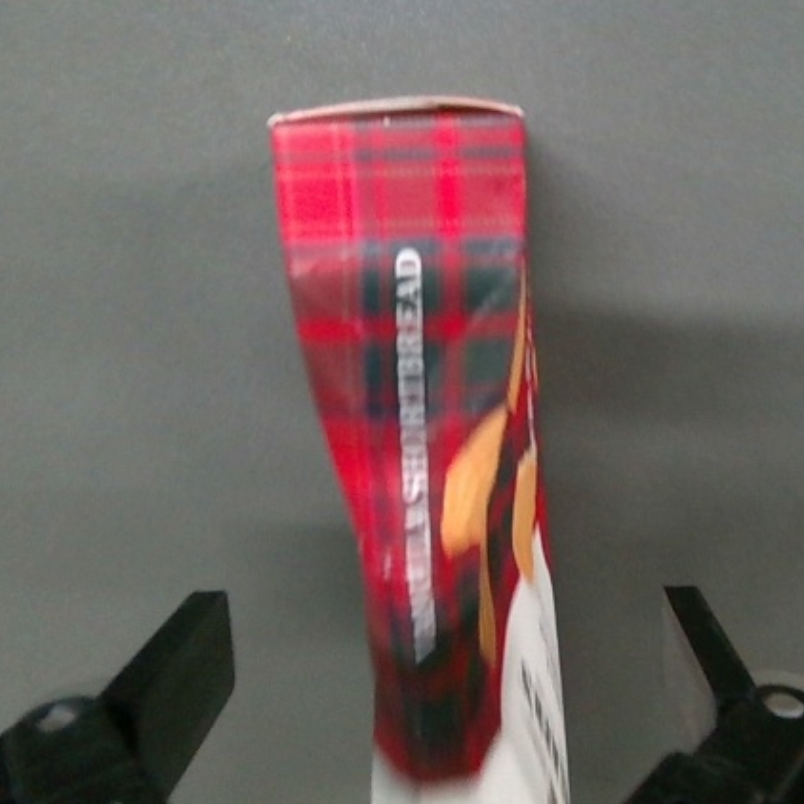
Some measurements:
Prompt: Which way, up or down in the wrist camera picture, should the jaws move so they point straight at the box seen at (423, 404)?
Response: Go up.

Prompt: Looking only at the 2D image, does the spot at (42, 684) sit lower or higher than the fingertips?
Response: In the 2D image, the spot at (42, 684) appears lower than the fingertips.

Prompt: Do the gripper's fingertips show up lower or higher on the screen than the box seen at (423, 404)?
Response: In the photo, the gripper's fingertips appear lower than the box seen at (423, 404).

